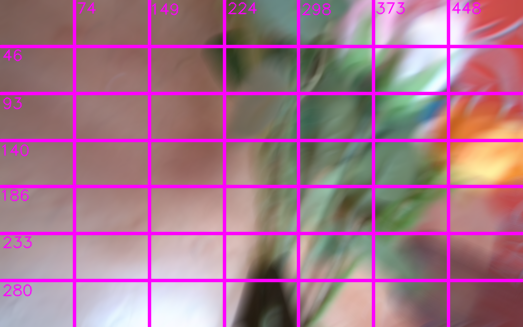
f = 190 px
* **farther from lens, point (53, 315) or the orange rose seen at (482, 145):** the orange rose seen at (482, 145)
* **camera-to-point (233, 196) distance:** 136 millimeters
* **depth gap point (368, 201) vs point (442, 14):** 55 millimeters
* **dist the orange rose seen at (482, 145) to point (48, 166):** 261 millimeters
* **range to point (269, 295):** 79 millimeters
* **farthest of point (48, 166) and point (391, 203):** point (391, 203)
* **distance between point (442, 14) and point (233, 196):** 160 millimeters
